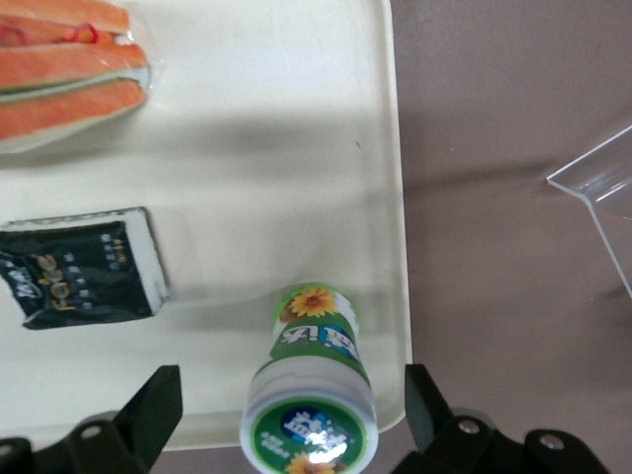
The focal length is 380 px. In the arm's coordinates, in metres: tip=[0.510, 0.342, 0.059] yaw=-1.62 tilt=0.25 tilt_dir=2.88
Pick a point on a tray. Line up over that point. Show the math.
Tray: pixel (258, 157)
Where the gripper would land: (296, 368)
Error right in the image: about -0.023 m
Error up in the image: about 0.075 m
Image right, in the arm's axes = (cos(yaw), sin(yaw)) = (cos(-1.62), sin(-1.62)) = (-0.049, -0.999)
Image up, in the arm's axes = (-sin(yaw), cos(yaw)) = (0.999, -0.049)
Move = error right * image right + error up * image up = -0.023 * (-0.049, -0.999) + 0.075 * (0.999, -0.049) = (0.076, 0.019) m
Target = tip + move = (0.510, 0.342) + (0.076, 0.019) = (0.586, 0.361) m
Length of the move = sqrt(0.076^2 + 0.019^2) = 0.078 m
Already lined up (within 0.02 m)? 0.078 >= 0.02, so no
